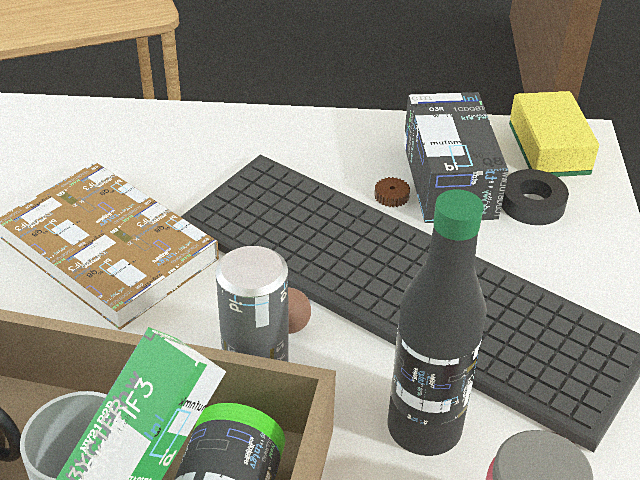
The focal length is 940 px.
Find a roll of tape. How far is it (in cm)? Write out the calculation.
Location: (534, 207)
Endpoints: (504, 191), (566, 203)
Span in the image = √((566 − 504)² + (203 − 191)²) = 63 px
Actual span ≈ 6.1 cm
Depth = focal length × actual span ÷ span in the image = 940 × 6.1 ÷ 63 = 91.0 cm
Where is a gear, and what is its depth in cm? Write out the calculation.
Location: (392, 192)
Endpoints: (374, 192), (409, 192)
Span in the image = 409 − 374 = 35 px
Actual span ≈ 3.5 cm
Depth = focal length × actual span ÷ span in the image = 940 × 3.5 ÷ 35 = 94.0 cm
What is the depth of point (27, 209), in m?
0.895
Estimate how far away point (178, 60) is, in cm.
265.4
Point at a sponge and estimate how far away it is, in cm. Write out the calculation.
Location: (553, 133)
Endpoints: (515, 136), (592, 132)
Span in the image = √((592 − 515)² + (136 − 132)²) = 77 px
Actual span ≈ 8.2 cm
Depth = focal length × actual span ÷ span in the image = 940 × 8.2 ÷ 77 = 100.1 cm
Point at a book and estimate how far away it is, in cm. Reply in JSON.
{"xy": [108, 243], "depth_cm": 86.2}
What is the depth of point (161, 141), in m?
1.017
